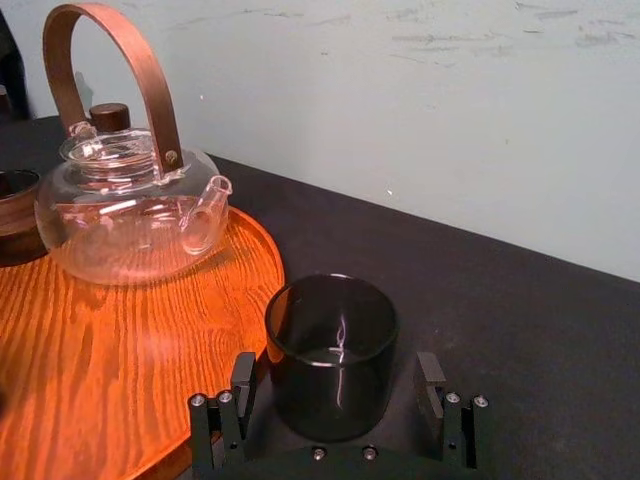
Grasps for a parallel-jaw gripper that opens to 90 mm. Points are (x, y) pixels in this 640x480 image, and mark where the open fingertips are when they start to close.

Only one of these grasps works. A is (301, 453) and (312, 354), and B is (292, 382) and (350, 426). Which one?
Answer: A

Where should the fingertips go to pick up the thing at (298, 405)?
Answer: [[253, 410], [418, 386]]

